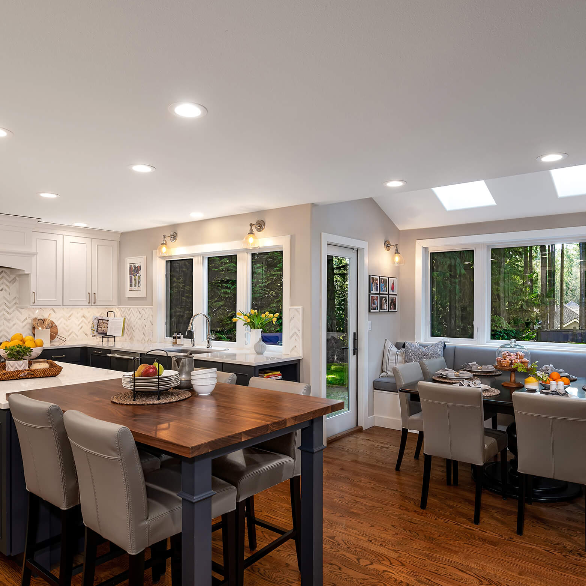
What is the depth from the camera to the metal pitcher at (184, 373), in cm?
268.2
